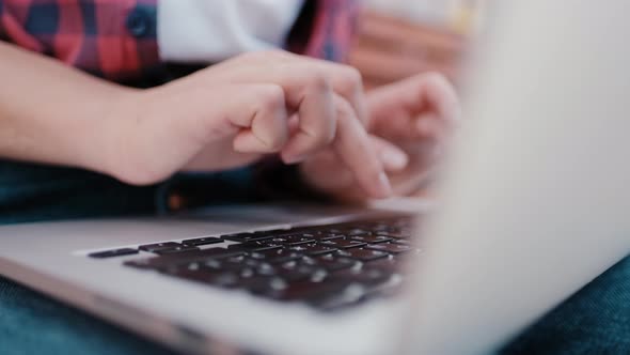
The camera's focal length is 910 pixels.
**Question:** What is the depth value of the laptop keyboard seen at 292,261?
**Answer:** 47.5 cm.

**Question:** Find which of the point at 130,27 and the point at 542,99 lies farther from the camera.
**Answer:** The point at 130,27.

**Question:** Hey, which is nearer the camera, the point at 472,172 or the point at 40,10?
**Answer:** The point at 472,172.

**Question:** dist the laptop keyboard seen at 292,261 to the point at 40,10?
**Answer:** 32.4 cm.

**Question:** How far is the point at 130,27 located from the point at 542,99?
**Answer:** 40.3 cm.

